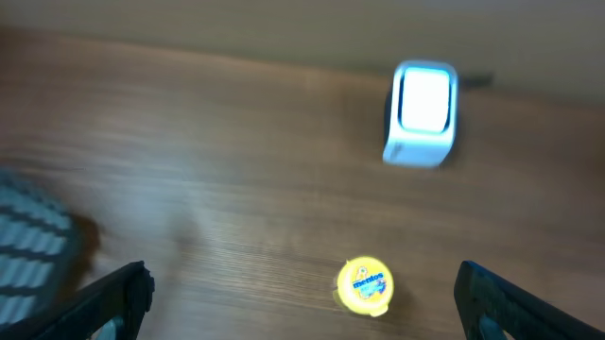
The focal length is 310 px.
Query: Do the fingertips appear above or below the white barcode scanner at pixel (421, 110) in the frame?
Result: Below
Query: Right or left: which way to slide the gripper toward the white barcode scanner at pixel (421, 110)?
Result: Right
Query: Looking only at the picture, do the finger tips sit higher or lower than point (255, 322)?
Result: Higher
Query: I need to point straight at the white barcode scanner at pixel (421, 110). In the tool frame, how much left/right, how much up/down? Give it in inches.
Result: Right 6.5 inches, then down 1.6 inches
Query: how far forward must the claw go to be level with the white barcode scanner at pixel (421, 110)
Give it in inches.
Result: 13.8 inches
